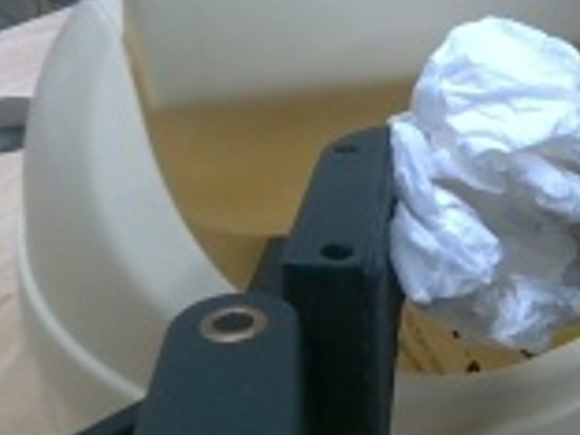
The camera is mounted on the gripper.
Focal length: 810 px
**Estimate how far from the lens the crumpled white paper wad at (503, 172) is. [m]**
~0.090 metres

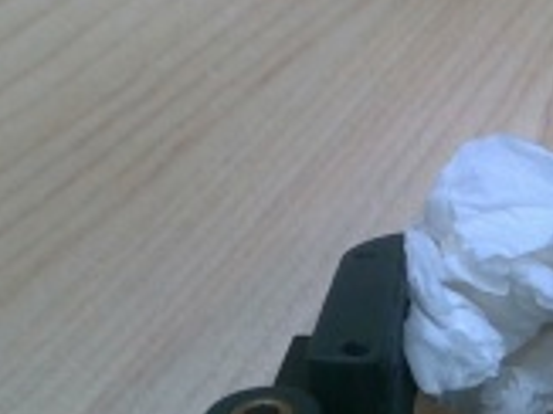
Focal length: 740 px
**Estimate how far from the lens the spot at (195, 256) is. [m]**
~0.139 metres

